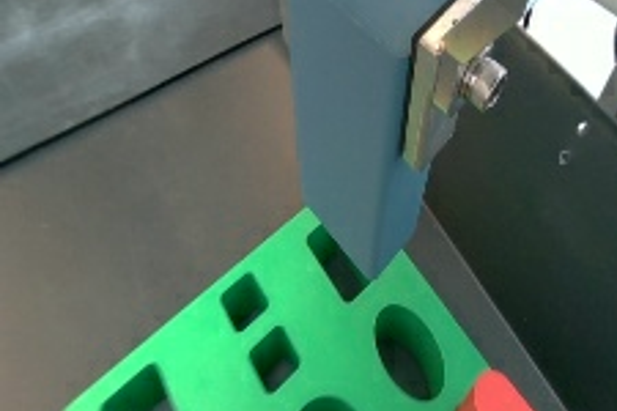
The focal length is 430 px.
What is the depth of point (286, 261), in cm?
31.9
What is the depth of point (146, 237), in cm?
38.1
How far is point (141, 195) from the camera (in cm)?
40.1
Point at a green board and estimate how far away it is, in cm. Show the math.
Location: (292, 343)
Edges: (124, 361), (481, 361)
Size in pixels = 481 - 124 = 357 px
Actual size: about 23.7 cm
Distance = focal length * actual size / size in pixels = 430 * 23.7 / 357 = 28.5 cm
